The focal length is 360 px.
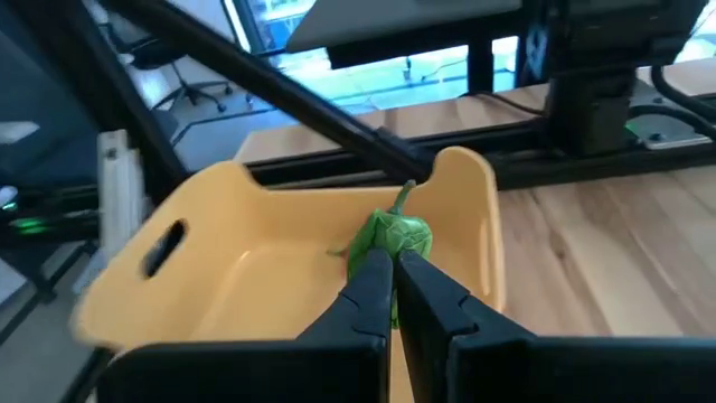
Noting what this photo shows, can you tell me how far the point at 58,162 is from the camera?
1.323 metres

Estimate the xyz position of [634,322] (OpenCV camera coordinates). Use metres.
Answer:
(0.147, 0.065, 0.197)

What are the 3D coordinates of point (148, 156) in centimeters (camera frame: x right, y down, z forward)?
(-18.0, -3.9, 29.8)

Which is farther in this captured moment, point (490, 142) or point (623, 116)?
point (490, 142)

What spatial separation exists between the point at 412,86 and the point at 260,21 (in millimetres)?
1343

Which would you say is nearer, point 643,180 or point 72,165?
point 643,180

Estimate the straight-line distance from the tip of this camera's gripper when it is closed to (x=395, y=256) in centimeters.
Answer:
0.6

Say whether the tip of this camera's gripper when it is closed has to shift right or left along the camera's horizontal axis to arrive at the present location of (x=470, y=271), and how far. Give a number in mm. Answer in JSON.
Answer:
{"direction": "right", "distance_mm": 56}

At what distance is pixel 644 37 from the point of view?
22.0 cm

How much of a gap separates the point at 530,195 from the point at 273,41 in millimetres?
3008

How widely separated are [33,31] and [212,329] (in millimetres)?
229

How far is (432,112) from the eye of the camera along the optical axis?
43.2cm

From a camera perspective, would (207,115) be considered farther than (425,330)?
Yes

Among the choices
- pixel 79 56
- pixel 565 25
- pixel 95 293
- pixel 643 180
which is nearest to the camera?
pixel 95 293

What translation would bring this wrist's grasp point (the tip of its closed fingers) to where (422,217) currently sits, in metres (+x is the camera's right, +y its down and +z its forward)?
(0.028, -0.009, 0.139)

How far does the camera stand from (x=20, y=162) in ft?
3.976

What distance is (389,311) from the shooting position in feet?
0.228

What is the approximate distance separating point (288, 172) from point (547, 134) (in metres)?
0.234

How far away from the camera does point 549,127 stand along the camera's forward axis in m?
0.294

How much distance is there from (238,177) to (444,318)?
235 mm

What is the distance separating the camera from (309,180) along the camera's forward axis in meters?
0.349

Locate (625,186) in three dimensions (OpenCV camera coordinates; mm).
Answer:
(200, -13, 277)

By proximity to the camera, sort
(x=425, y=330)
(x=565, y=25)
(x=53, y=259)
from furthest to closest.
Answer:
(x=53, y=259) > (x=565, y=25) > (x=425, y=330)

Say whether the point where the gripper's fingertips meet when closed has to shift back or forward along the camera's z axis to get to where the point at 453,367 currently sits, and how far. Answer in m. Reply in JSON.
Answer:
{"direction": "back", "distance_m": 0.050}

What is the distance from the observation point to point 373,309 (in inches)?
2.72

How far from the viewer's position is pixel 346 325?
0.063 meters

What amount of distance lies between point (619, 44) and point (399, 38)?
1.253 ft
